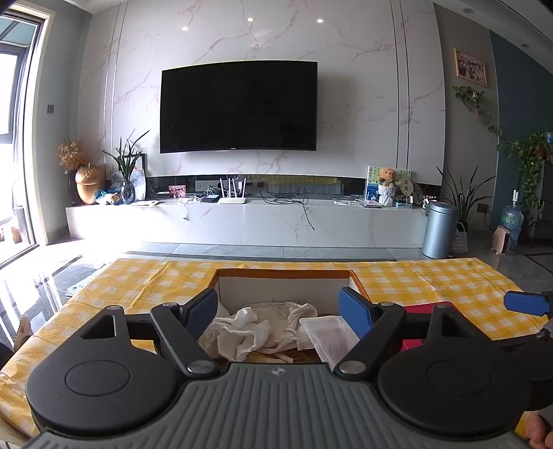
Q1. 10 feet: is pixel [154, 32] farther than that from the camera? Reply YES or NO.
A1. NO

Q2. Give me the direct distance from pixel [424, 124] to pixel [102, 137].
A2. 9.2 feet

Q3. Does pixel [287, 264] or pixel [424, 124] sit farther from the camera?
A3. pixel [424, 124]

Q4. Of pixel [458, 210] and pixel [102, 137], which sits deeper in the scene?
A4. pixel [102, 137]

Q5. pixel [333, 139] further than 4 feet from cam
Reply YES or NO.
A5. YES

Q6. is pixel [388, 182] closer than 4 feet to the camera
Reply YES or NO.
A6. NO

